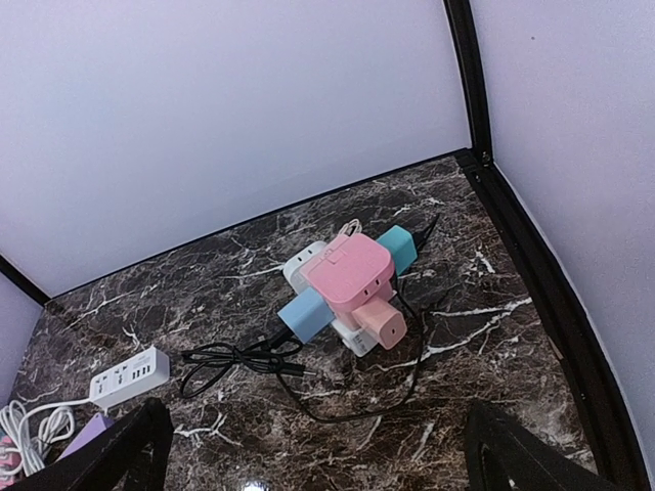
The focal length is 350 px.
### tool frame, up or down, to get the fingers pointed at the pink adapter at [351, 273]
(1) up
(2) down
2

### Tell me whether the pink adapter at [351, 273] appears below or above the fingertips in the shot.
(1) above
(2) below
1

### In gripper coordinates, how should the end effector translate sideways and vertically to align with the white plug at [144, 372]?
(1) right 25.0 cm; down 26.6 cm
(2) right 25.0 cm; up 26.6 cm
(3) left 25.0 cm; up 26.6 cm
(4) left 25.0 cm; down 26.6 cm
4

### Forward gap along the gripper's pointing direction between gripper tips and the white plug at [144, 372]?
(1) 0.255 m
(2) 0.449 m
1

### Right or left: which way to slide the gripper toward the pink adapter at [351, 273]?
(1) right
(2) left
1

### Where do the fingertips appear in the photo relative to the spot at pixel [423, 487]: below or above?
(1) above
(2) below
1

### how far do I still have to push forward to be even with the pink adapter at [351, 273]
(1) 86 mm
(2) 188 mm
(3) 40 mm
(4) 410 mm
2

